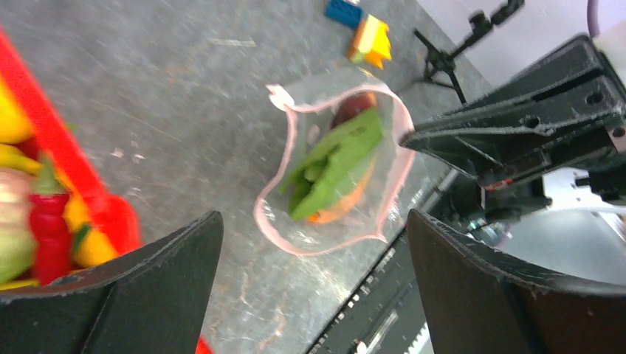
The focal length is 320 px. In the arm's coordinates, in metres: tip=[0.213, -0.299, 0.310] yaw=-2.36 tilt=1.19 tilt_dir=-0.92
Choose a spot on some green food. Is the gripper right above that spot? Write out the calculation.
Green food: pixel (18, 245)
Where the gripper would land: (247, 253)
Gap right in the image: about -0.196 m
Gap up in the image: about -0.001 m
Image right, in the arm's axes = (cos(yaw), sin(yaw)) = (cos(-2.36), sin(-2.36)) = (-0.710, -0.704)
Image up, in the arm's axes = (-sin(yaw), cos(yaw)) = (0.704, -0.710)
Move = gap right * image right + gap up * image up = -0.196 * (-0.710, -0.704) + (-0.001) * (0.704, -0.710) = (0.138, 0.139) m
Goal = tip + move = (0.213, -0.299) + (0.138, 0.139) = (0.351, -0.160) m
Length of the move = sqrt(0.138^2 + 0.139^2) = 0.196 m
Lined up (within 0.02 m)? 0.196 >= 0.02, so no
